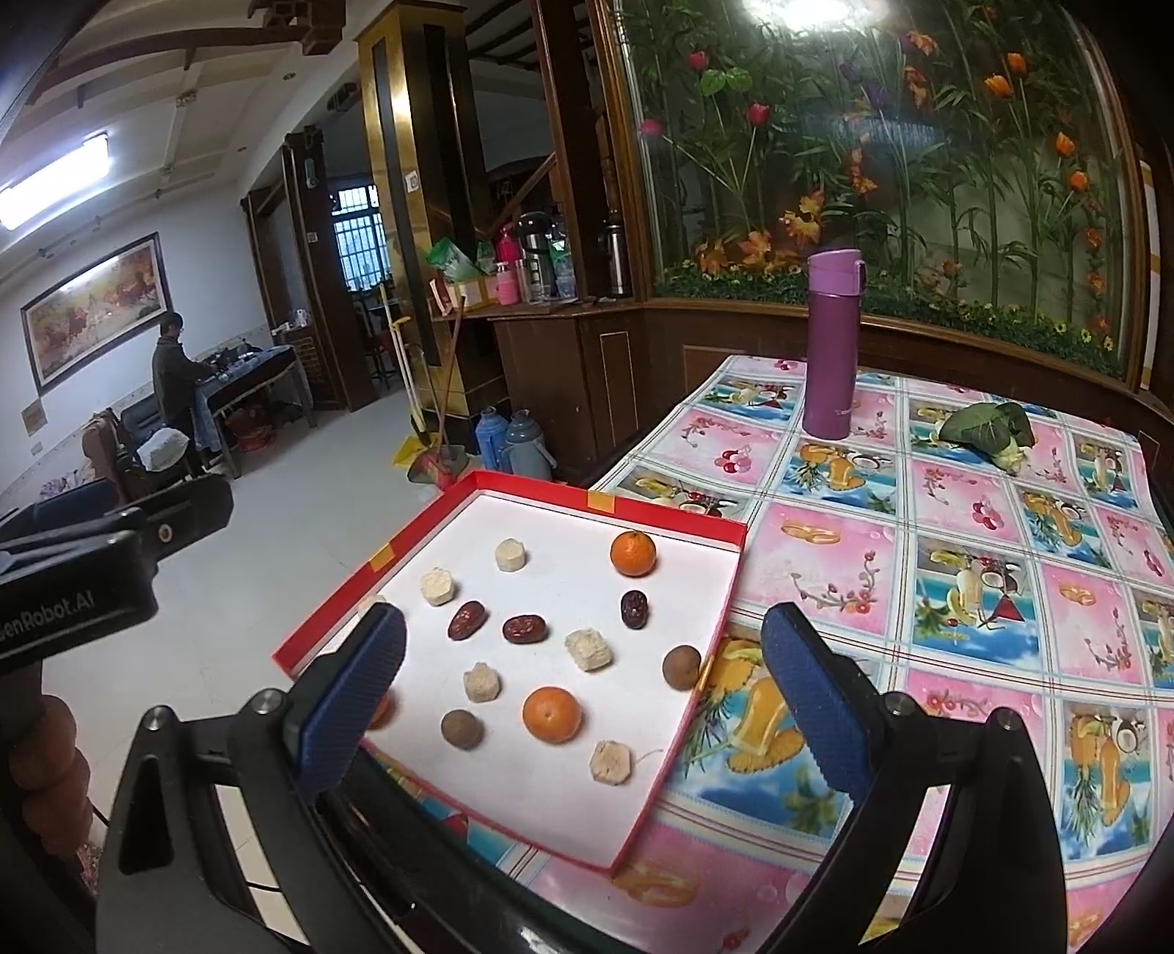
Calling sorted(objects, key=lambda o: o.y) on pixel coordinates with y pointing down, which is last, the beige chunk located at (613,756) or the orange located at (633,551)?
a) the orange
b) the beige chunk
b)

Which statement about distance from the camera is true: the beige chunk is nearer or the orange located at (633,551) is nearer?
a) the beige chunk is nearer
b) the orange is nearer
a)

With scissors working up from the picture's bottom, which of the orange located at (633,551) or the beige chunk do they reach first?
a) the orange
b) the beige chunk
b)

